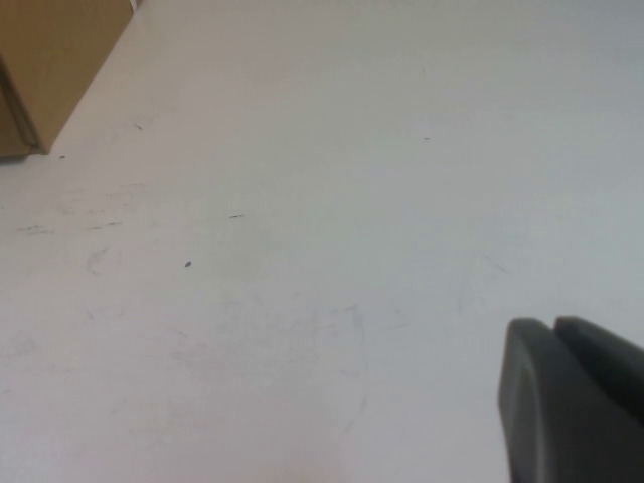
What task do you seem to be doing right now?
Unclear, perhaps moving over a table
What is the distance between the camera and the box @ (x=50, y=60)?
50 centimetres
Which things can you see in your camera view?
I can see a pale, scuffed surface, part of a brown box-like object, and a dark gripper part at the edge.
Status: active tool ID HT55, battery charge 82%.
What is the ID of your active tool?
The active tool ID is HT55.
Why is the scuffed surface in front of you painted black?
It isn't black; the scuffed surface is white or pale grey.
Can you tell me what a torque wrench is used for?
A torque wrench is used to tighten a bolt or nut to a set torque.
